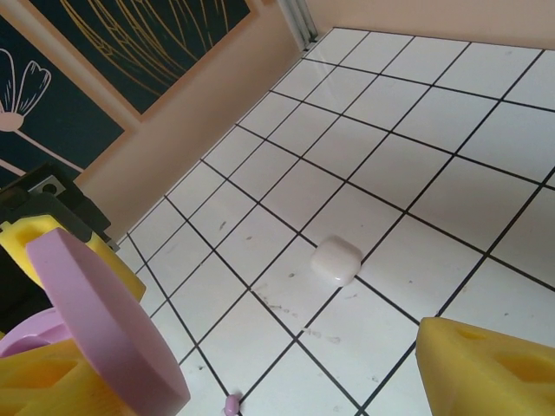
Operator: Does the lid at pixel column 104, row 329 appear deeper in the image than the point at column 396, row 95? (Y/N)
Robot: N.
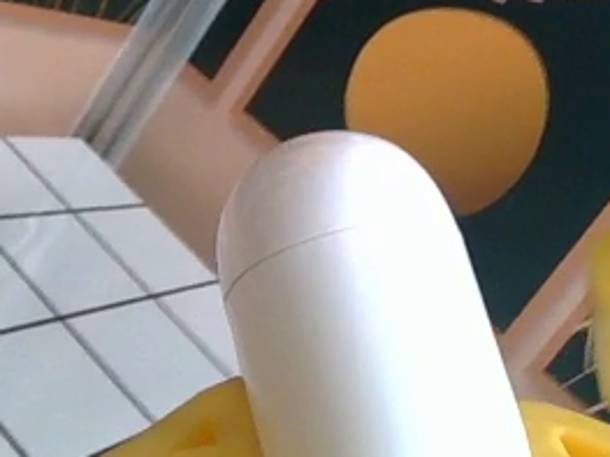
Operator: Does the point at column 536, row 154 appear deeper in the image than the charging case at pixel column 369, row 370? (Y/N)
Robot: Y.
